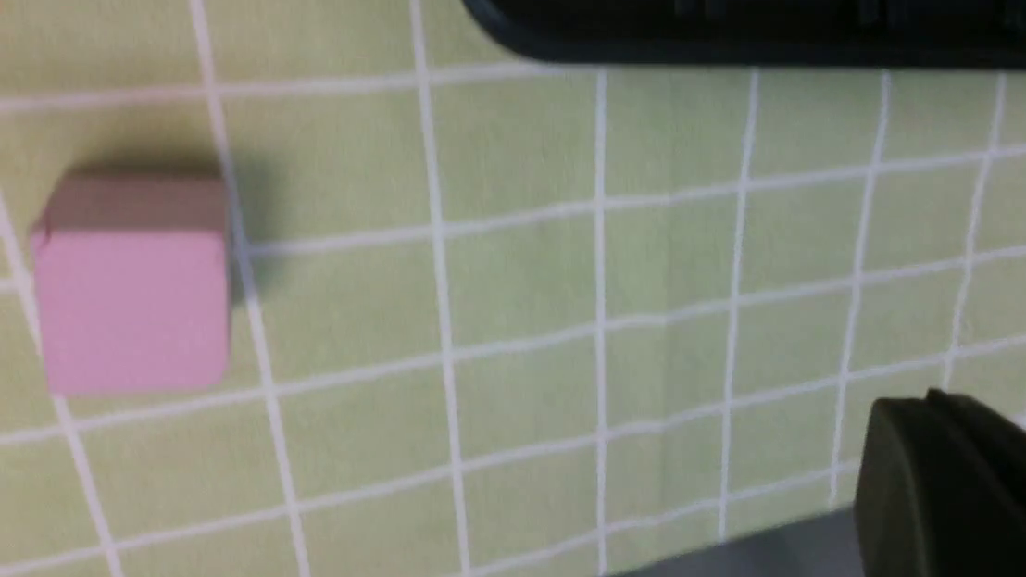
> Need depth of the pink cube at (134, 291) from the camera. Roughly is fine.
18 centimeters
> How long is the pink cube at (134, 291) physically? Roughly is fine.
5 centimeters
